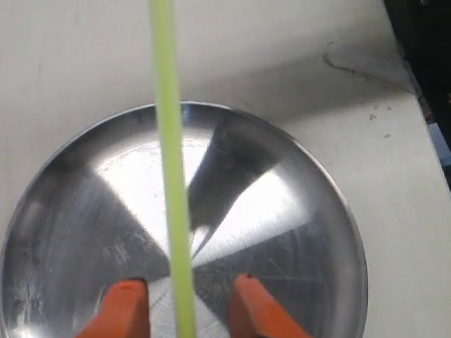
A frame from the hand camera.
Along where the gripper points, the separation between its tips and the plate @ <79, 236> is 20.0 centimetres.
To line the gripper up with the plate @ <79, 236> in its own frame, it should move 8.2 centimetres to the left and 7.9 centimetres down.
